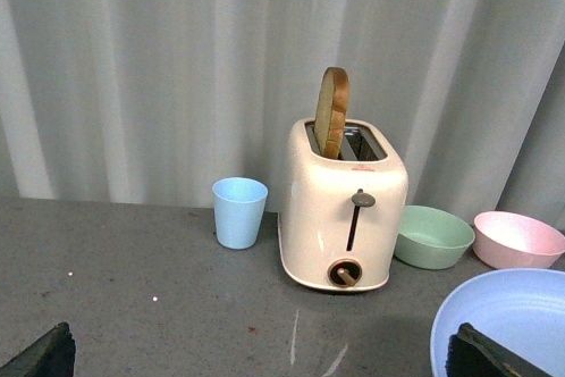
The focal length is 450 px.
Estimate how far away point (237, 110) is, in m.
0.690
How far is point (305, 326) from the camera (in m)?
0.526
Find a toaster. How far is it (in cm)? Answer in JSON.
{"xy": [340, 210], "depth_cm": 50.8}
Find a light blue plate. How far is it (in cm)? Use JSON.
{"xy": [528, 309], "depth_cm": 37.1}
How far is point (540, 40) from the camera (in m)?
0.590
